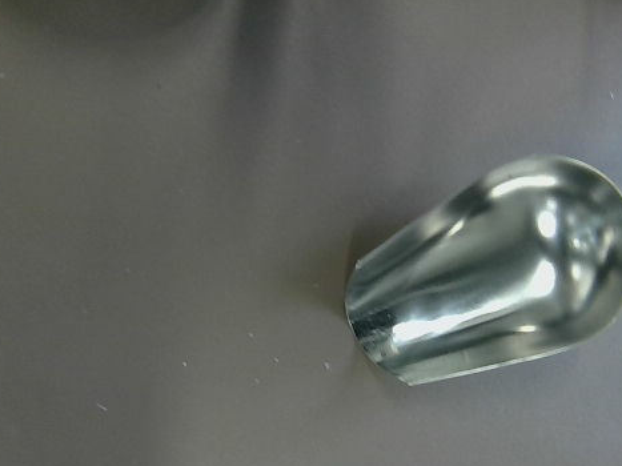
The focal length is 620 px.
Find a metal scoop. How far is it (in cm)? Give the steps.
Location: (509, 274)
Opposite edges: (512, 162), (597, 331)
Apparent size = √((597 − 512)² + (331 − 162)²) = 189 px
True size ≈ 9.5 cm
Depth = focal length × true size / apparent size = 620 × 9.5 / 189 = 31.2 cm
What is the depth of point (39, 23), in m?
0.314
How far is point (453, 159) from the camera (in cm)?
34.1
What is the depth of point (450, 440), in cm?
33.9
